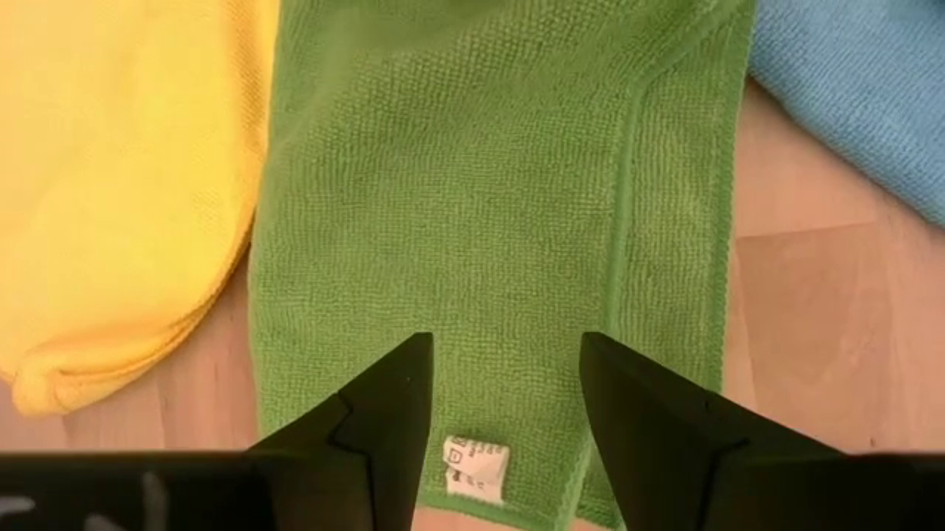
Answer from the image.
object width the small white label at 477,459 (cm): 2.0
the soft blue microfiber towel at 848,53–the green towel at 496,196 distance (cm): 12.8
